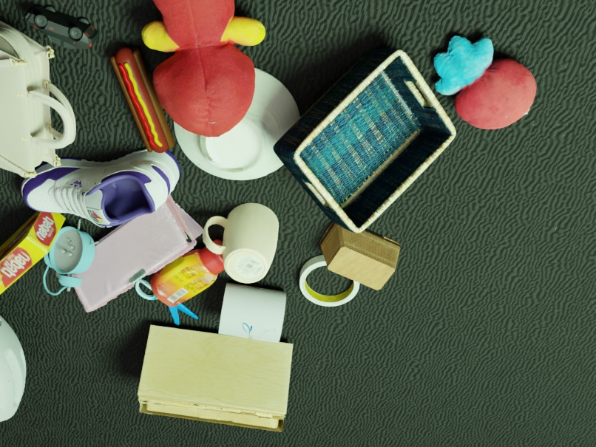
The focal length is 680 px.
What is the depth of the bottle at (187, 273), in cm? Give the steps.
Edge pixels: (156, 296), (220, 255)
Physical size ≈ 12.1 cm
Apparent size = √((220 - 156)² + (296 - 255)²) = 76 px
Depth = focal length × physical size / apparent size = 680 × 12.1 / 76 = 108.3 cm
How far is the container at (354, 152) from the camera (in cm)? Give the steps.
Edge pixels: (310, 197), (427, 82)
Physical size ≈ 20.4 cm
Apparent size = √((427 - 310)² + (197 - 82)²) = 164 px
Depth = focal length × physical size / apparent size = 680 × 20.4 / 164 = 84.6 cm
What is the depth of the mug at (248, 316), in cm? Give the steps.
Edge pixels: (221, 307), (284, 317)
Physical size ≈ 10.4 cm
Apparent size = √((284 - 221)² + (317 - 307)²) = 64 px
Depth = focal length × physical size / apparent size = 680 × 10.4 / 64 = 110.5 cm
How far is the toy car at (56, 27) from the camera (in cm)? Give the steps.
Edge pixels: (24, 15), (91, 38)
Physical size ≈ 9.0 cm
Apparent size = √((91 - 24)² + (38 - 15)²) = 71 px
Depth = focal length × physical size / apparent size = 680 × 9.0 / 71 = 86.2 cm
